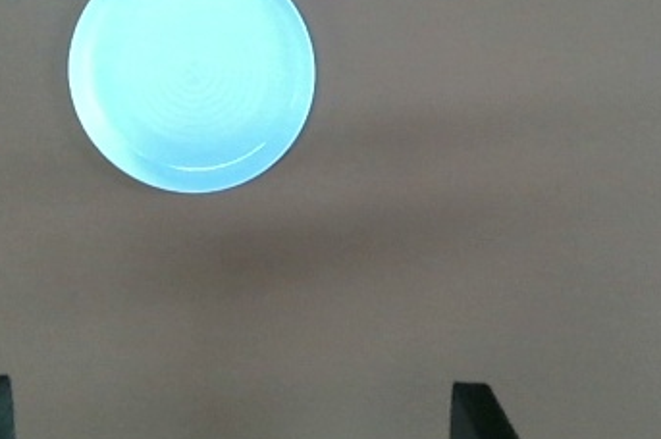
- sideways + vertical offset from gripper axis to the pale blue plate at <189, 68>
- 6.1 centimetres to the left, 5.8 centimetres up
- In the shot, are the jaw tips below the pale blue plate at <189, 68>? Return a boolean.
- True
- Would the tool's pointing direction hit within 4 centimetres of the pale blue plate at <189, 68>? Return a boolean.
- False
